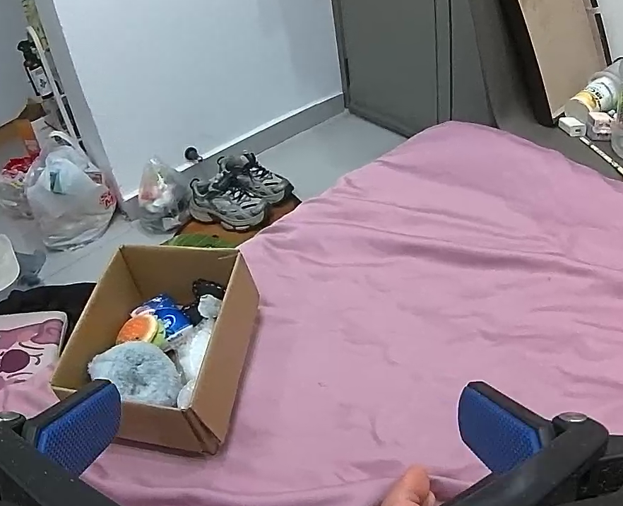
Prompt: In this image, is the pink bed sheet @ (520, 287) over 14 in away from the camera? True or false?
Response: True.

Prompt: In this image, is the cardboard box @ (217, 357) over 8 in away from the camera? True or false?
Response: True.

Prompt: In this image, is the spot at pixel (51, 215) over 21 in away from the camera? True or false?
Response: True.

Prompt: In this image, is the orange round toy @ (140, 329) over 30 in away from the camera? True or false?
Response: False.

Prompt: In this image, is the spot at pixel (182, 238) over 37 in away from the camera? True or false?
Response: True.

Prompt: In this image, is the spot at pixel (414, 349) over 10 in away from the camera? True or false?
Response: True.

